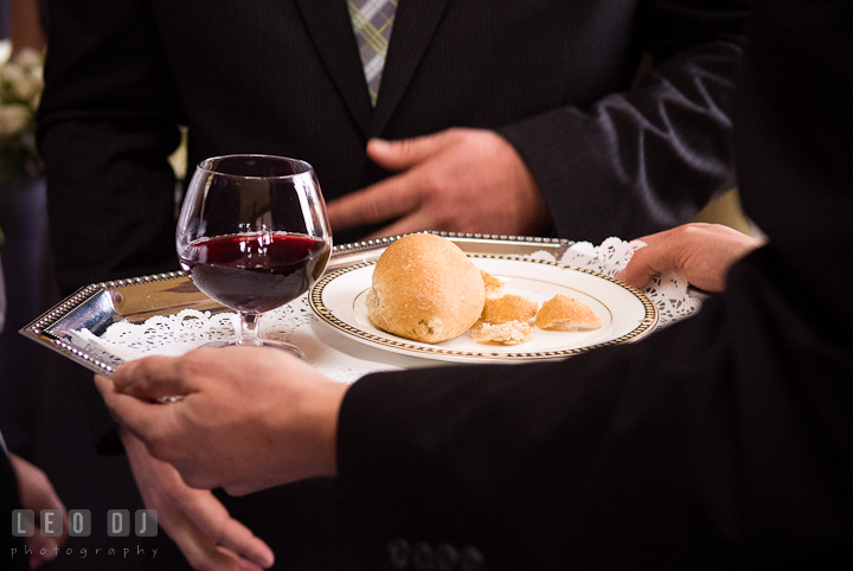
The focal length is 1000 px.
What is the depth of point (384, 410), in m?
0.469
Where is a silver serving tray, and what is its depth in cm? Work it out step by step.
Location: (185, 294)
Edge pixels: (19, 332), (569, 242)
Apparent size = sqrt((569 - 19)^2 + (332 - 242)^2) = 557 px
Actual size: about 35.9 cm
Depth = focal length * actual size / apparent size = 1000 * 35.9 / 557 = 64.5 cm
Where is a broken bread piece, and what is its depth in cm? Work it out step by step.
Location: (566, 315)
Edge pixels: (538, 313), (600, 319)
Apparent size = sqrt((600 - 538)^2 + (319 - 313)^2) = 62 px
Actual size: about 3.8 cm
Depth = focal length * actual size / apparent size = 1000 * 3.8 / 62 = 61.3 cm
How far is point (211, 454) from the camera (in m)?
0.514
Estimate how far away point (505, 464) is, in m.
0.446
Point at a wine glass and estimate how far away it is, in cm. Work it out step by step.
Location: (254, 235)
Edge pixels: (249, 154), (261, 344)
Apparent size = sqrt((261 - 249)^2 + (344 - 154)^2) = 190 px
Actual size: about 11.3 cm
Depth = focal length * actual size / apparent size = 1000 * 11.3 / 190 = 59.5 cm
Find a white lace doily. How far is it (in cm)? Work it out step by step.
Location: (328, 357)
Edge pixels: (82, 347), (684, 281)
Apparent size = sqrt((684 - 82)^2 + (347 - 281)^2) = 606 px
Actual size: about 37.8 cm
Depth = focal length * actual size / apparent size = 1000 * 37.8 / 606 = 62.4 cm
